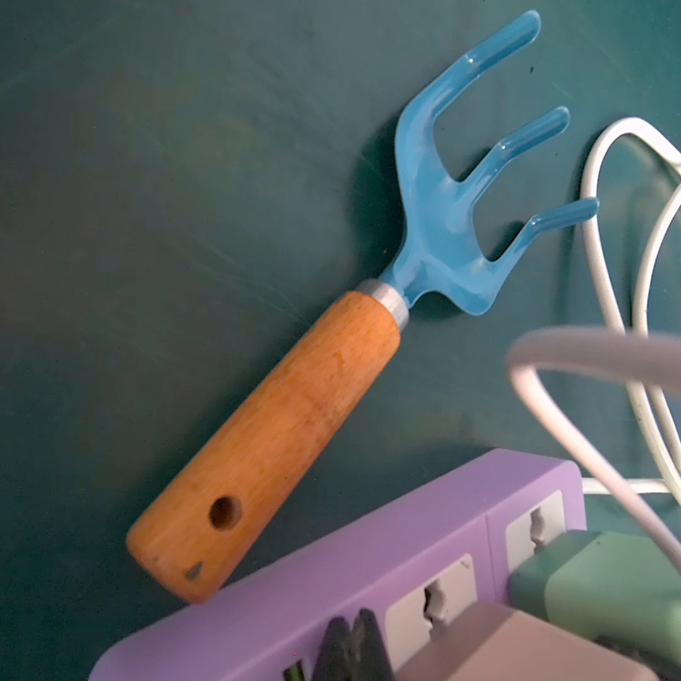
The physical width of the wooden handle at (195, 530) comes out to 2.1 centimetres.
